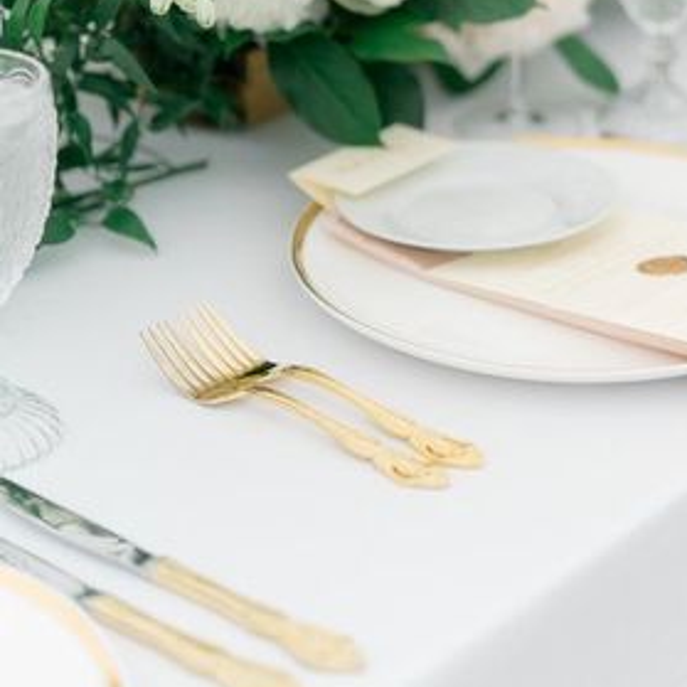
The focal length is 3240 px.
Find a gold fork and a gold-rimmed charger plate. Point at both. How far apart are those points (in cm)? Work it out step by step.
Gold fork: at (232, 385), depth ≈ 156.4 cm
Gold-rimmed charger plate: at (542, 338), depth ≈ 160.2 cm
Gap in the image plane ≈ 15.1 cm
Depth gap = 160.2 - 156.4 = 3.8 cm
Distance = sqrt(gap in the image plane^2 + depth gap^2) = sqrt(15.1^2 + 3.8^2) = 15.6 cm
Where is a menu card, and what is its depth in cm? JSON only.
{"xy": [636, 279], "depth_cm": 164.3}
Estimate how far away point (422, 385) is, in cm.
158.8
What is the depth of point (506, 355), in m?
1.585
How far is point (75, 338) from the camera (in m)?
1.637
